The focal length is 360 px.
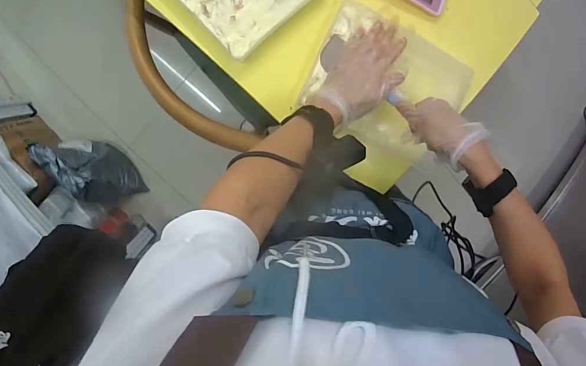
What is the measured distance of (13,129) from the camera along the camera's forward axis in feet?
3.477

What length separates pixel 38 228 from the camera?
86.4cm

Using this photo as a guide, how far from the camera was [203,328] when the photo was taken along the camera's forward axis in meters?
0.176

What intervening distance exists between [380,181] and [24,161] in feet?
3.863

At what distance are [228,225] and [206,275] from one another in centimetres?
6.0

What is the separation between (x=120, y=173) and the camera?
48.36 inches

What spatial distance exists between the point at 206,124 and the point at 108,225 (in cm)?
90.7

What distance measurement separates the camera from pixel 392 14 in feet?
1.551

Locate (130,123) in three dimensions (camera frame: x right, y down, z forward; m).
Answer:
(-0.645, -0.235, 1.319)

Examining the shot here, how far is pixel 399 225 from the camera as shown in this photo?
407mm

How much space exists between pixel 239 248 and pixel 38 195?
1.111m

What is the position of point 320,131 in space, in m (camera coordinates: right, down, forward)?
(0.033, -0.061, 0.427)

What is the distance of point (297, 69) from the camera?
52.3cm

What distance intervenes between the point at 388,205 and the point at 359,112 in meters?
0.128

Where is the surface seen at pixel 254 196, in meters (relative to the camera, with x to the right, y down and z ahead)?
(-0.035, 0.012, 0.328)

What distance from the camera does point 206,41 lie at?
19.33 inches

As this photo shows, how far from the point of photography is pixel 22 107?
1.176 meters

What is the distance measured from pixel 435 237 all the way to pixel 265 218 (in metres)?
0.228
